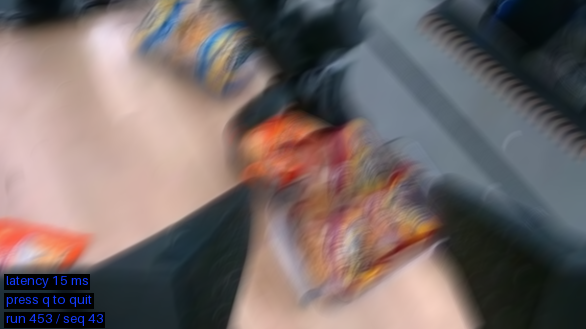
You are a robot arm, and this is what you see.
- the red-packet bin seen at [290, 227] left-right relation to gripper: Left.
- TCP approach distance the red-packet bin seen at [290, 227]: 11.3 inches.
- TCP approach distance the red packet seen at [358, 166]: 8.9 inches.
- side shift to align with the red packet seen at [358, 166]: 1.4 inches to the right.
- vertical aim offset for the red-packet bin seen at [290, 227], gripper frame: 8.4 inches down.
